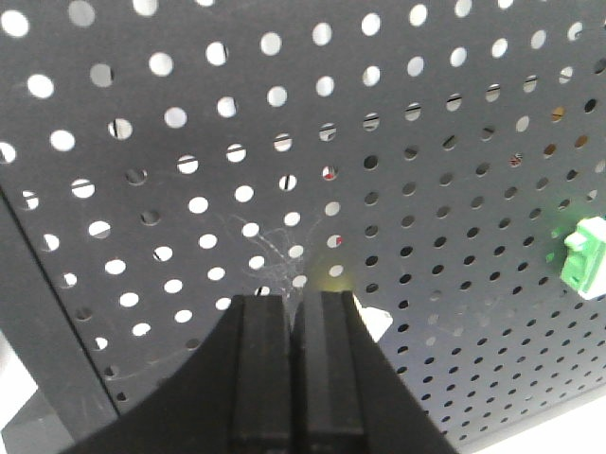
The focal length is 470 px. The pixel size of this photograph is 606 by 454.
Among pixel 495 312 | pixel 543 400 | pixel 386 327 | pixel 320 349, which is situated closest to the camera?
pixel 320 349

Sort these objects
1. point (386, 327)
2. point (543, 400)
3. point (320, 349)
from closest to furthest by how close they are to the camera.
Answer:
1. point (320, 349)
2. point (386, 327)
3. point (543, 400)

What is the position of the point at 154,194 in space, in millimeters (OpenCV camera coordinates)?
(-45, -4, 154)

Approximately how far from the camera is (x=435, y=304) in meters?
0.222

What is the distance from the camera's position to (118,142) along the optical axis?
14.3 centimetres

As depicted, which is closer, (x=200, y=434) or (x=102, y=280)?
(x=200, y=434)

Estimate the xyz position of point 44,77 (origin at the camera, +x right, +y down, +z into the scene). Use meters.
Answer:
(-0.068, -0.036, 0.129)

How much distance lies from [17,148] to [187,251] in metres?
0.062

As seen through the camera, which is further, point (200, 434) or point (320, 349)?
point (320, 349)

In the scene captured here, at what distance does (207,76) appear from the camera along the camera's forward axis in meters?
0.141

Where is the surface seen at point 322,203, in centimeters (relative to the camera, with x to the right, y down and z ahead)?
(1.1, -0.1, 17.5)

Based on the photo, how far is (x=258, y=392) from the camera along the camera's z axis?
2.93 inches

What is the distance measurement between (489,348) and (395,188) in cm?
13.2

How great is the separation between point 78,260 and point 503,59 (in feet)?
0.534

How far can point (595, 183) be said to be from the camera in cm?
21.6

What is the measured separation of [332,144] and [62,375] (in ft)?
0.445

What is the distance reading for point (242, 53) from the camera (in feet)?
0.461

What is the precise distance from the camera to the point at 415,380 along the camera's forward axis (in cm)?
25.0

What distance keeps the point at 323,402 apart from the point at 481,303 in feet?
0.600

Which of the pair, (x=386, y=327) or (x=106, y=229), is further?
(x=386, y=327)

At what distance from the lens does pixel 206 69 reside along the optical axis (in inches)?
5.51

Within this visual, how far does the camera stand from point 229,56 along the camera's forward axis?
0.140 meters

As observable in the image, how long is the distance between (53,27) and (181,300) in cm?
10.2
